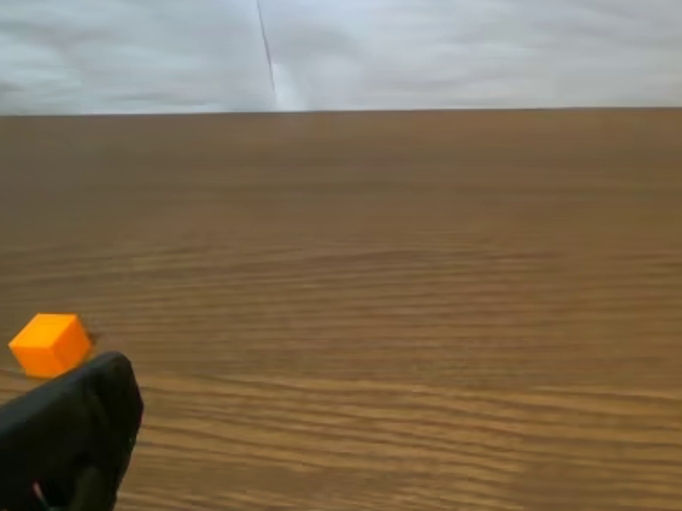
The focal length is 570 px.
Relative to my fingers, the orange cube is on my left.
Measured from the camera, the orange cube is 320 mm away.
